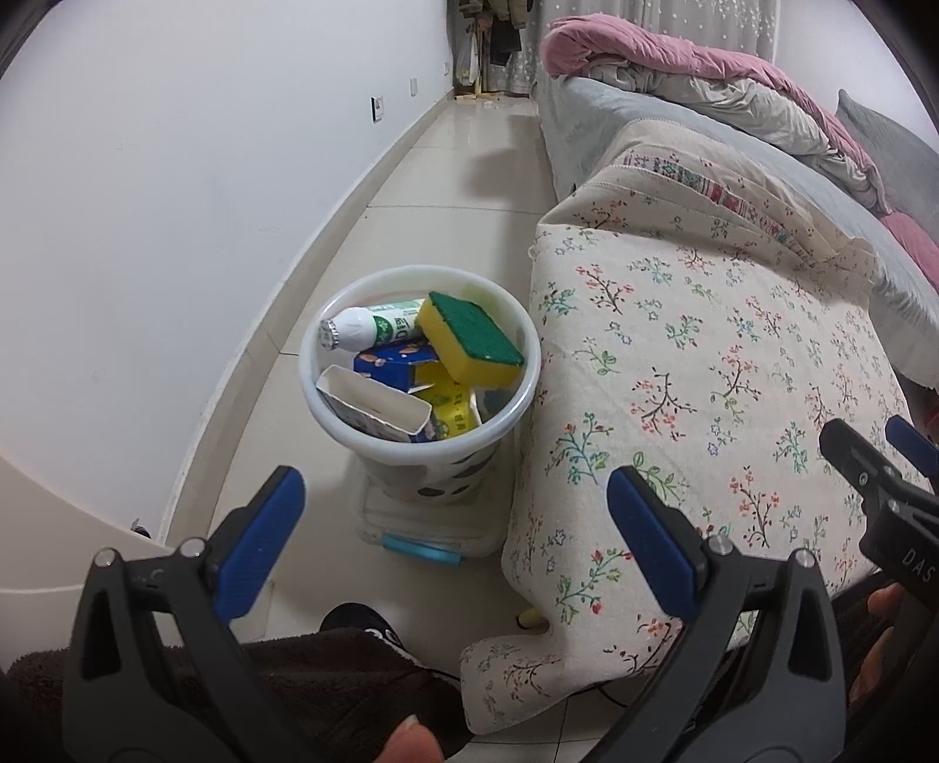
the white trash bin at pixel 409,483 depth value: 29.9 centimeters
the white bottle at pixel 357,329 - width: 3.3 centimeters
dist the floral cloth at pixel 699,306 to the white trash bin at pixel 409,483: 31.2 centimeters
depth reading for the floral cloth at pixel 699,306: 27.9 centimeters
the white bottle at pixel 357,329 camera depth: 27.4 centimeters
